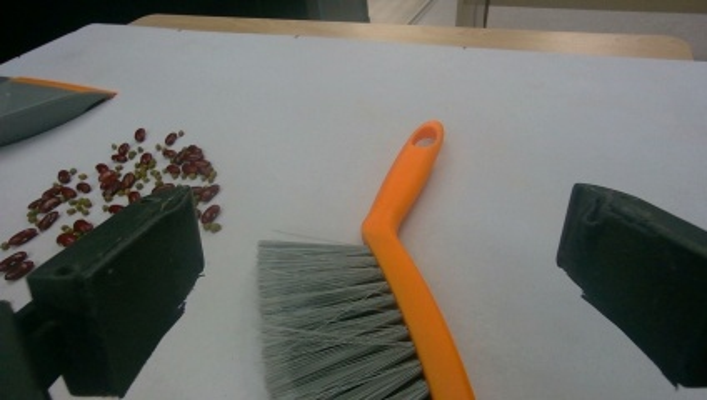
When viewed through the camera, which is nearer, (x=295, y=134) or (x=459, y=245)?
(x=459, y=245)

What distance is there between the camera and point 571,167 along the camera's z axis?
23.1cm

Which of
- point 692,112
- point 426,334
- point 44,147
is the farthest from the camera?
point 44,147

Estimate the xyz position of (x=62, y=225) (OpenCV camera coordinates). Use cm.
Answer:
(-20.0, 1.8, 24.8)

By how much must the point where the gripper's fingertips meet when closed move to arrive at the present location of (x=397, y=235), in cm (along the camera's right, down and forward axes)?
(1.7, 1.4, 9.7)

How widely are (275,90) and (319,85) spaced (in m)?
0.043

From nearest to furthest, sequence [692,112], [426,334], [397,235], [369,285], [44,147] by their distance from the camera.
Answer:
1. [426,334]
2. [369,285]
3. [397,235]
4. [692,112]
5. [44,147]

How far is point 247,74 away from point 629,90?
1.148 feet

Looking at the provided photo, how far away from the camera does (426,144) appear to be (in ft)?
0.844

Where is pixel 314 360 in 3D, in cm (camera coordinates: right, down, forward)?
(-1.7, 7.2, 16.1)

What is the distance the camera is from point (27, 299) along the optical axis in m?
0.209

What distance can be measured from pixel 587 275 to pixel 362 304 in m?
0.115

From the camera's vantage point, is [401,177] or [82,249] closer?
[82,249]

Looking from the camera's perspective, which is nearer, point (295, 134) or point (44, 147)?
point (295, 134)

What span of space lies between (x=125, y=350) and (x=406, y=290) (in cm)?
12.7

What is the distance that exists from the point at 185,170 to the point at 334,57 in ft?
0.675

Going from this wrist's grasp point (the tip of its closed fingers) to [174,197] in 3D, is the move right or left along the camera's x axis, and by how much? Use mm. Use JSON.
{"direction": "left", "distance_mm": 46}

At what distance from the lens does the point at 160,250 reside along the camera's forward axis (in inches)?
2.72

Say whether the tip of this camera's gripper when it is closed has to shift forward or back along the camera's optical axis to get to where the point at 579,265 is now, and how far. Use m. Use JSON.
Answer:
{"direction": "back", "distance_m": 0.035}

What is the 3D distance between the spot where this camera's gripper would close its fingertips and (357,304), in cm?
7.8

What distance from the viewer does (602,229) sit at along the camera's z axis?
0.072 m

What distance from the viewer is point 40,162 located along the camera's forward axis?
1.025 feet

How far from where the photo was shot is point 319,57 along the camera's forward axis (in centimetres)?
39.6

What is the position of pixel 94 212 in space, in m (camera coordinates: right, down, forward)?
(-0.185, 0.009, 0.257)

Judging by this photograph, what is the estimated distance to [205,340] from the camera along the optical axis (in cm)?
17.8

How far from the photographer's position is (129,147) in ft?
1.025

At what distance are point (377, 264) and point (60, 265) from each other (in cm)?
14.6
